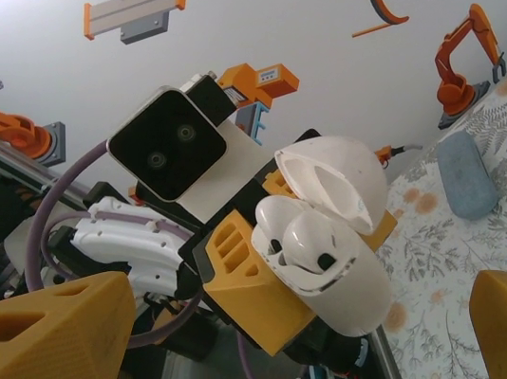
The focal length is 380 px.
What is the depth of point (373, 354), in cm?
48.6
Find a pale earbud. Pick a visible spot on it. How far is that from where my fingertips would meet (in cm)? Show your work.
Where the fingertips would meet: pixel (302, 289), depth ≈ 9.4 cm
Pale earbud: pixel (310, 240), depth ≈ 9.1 cm
Forward = object depth − fingertip depth = 9.1 − 9.4 = -0.3 cm
Right of the fingertips ≈ 0.2 cm
Down from the fingertips ≈ -1.3 cm
Total distance = √(forward² + right² + down²) = √((-0.3)² + 0.2² + (-1.3)²) = 1.3 cm
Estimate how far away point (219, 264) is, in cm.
13.4
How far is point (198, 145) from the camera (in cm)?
17.5
